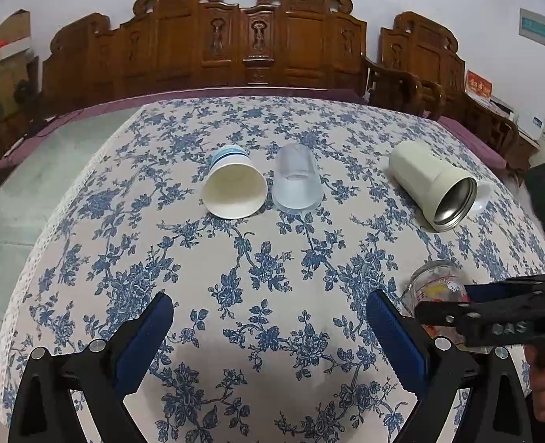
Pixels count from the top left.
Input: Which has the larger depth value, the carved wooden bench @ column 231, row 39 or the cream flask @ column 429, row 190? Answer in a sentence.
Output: Of the pair the carved wooden bench @ column 231, row 39 and the cream flask @ column 429, row 190, the one farther out is the carved wooden bench.
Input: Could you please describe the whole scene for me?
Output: A table covered with a blue and white floral cloth has several cups and containers lying on it. Black gripper fingers with blue pads reach in from the bottom of the view, and another dark robotic hand is at the right holding a clear container. Carved wooden seating stands behind the table.
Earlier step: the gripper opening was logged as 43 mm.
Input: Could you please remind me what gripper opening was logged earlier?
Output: The gripper opening was logged as 43 mm.
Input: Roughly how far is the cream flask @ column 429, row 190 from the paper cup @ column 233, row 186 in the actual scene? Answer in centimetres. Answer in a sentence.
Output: The direct distance between the cream flask @ column 429, row 190 and the paper cup @ column 233, row 186 works out to 24.3 centimetres.
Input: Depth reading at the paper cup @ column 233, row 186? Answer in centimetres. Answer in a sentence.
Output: The distance from the camera to the paper cup @ column 233, row 186 is 26.2 centimetres.
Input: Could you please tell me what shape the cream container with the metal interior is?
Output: It is roughly cylindrical, with a round open mouth.
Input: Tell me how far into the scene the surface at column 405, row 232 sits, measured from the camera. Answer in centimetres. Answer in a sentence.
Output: The camera depth at the surface at column 405, row 232 is 28.4 centimetres.
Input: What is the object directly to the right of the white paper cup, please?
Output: It is a clear, see-through cup.
